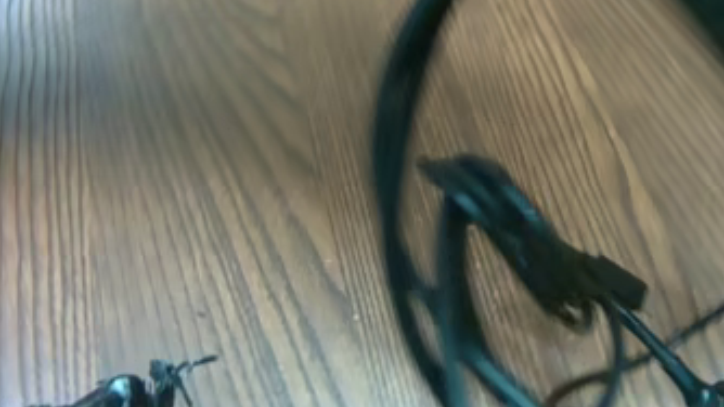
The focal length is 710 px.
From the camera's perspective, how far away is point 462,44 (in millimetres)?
408

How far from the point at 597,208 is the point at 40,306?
0.924 ft

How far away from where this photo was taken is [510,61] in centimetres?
39.9

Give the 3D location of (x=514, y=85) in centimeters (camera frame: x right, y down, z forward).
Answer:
(8.8, -6.8, 39.2)

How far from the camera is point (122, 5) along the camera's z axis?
0.452m

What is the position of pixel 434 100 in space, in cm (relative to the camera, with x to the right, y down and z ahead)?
(4.2, -5.8, 39.3)

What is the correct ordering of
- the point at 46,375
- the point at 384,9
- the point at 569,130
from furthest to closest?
the point at 384,9, the point at 569,130, the point at 46,375

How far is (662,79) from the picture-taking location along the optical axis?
1.254 ft

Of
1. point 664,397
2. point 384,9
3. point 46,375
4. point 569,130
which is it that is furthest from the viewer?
point 384,9

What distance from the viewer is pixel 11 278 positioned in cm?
37.5

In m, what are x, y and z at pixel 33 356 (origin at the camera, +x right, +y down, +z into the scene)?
(-0.153, 0.071, 0.356)

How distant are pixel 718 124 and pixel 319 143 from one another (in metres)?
0.220

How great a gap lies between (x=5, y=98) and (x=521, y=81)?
29.9cm

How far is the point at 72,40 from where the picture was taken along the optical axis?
1.455 ft

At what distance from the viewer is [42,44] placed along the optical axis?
445 millimetres

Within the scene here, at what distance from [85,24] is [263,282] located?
213mm

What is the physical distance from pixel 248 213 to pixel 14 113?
15.8 cm

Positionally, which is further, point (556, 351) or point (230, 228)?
point (230, 228)

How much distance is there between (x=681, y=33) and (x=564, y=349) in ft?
0.678

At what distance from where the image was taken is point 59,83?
430 millimetres

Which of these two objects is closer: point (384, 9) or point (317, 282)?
point (317, 282)

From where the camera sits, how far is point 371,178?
1.232ft

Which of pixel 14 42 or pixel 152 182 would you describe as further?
pixel 14 42
